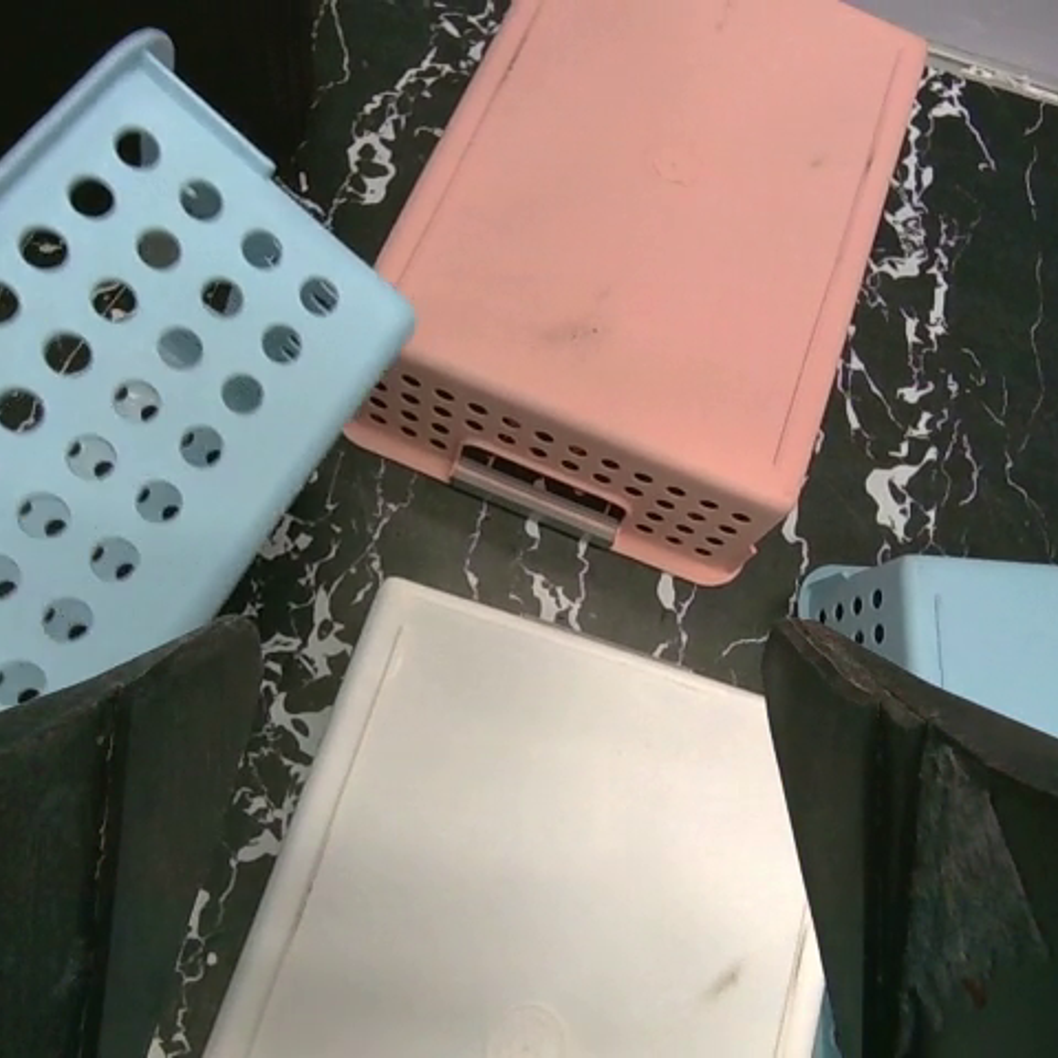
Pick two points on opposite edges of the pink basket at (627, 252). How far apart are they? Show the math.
True size ≈ 18.8 cm
Opposite edges: (418, 188), (846, 317)
Size in the image = √((846 − 418)² + (317 − 188)²) = 447 px
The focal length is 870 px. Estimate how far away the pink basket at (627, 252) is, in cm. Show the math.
Depth = focal length × true size / size in the image = 870 × 18.8 / 447 = 36.6 cm
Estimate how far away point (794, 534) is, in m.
0.43
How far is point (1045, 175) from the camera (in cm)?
52.2
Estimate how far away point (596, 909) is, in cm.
29.0
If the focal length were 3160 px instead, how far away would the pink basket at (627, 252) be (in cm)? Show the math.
Depth = focal length × true size / size in the image = 3160 × 18.8 / 447 = 132.9 cm
